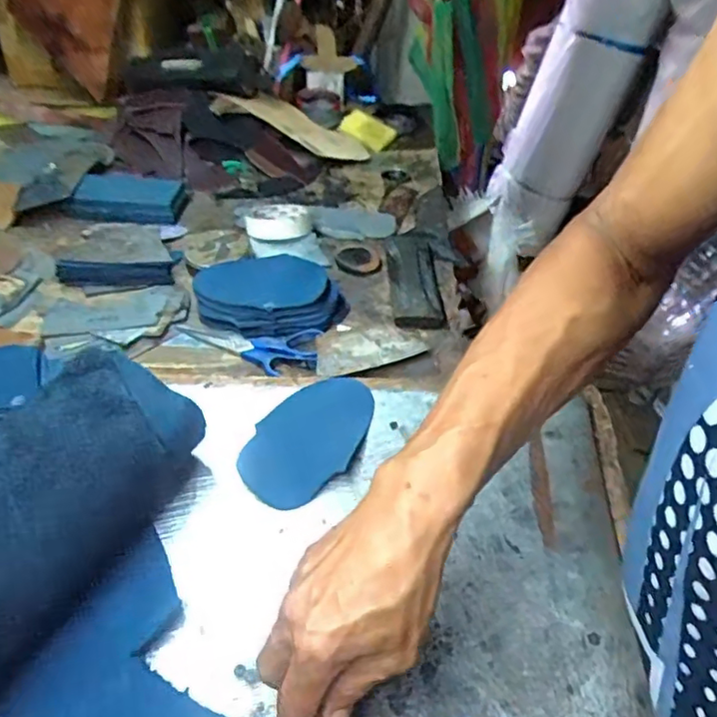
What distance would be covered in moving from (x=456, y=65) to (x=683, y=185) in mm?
749

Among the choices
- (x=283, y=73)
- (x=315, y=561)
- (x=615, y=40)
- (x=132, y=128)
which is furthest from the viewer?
(x=615, y=40)

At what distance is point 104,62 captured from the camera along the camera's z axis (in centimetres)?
92.3

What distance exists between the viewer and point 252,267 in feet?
2.126

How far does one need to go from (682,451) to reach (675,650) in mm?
109

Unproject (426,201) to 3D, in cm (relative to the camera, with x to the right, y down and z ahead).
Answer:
(9.6, -22.1, 84.7)

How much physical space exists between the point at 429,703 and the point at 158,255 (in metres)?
0.522

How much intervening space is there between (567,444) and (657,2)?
178.9 centimetres

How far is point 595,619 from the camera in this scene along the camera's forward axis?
1.293 feet

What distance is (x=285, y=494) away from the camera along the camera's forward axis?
1.526 feet

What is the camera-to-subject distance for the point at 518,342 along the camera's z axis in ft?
1.164

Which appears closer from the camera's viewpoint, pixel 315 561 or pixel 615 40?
pixel 315 561

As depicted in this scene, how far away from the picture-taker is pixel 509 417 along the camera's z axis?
33.2 centimetres

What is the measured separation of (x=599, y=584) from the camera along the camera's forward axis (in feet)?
1.337

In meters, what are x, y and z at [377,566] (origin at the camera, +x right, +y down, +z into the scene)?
(0.010, 0.105, 0.303)

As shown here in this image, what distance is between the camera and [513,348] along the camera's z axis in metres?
0.353

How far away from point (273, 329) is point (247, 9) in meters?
0.854

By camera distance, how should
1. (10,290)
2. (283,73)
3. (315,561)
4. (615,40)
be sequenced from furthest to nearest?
(615,40) → (283,73) → (10,290) → (315,561)

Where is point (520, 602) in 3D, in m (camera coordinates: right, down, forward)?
(0.110, 0.165, 0.406)

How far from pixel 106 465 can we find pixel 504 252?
830 millimetres

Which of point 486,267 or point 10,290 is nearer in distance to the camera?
point 10,290

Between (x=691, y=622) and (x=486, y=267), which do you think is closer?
(x=691, y=622)

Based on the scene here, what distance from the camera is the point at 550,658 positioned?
382 mm
